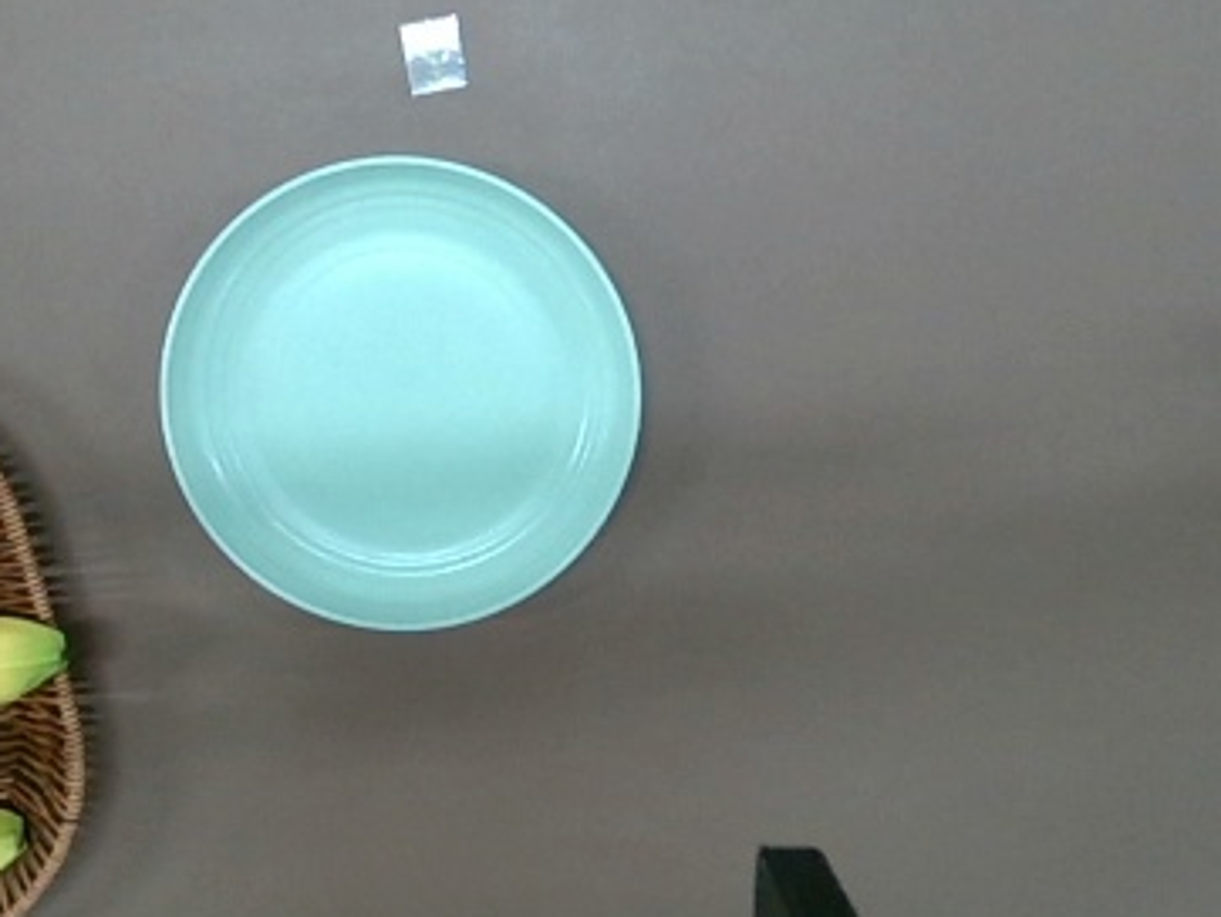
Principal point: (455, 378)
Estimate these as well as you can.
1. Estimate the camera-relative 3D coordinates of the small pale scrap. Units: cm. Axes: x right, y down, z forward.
(-0.9, -13.3, 54.4)
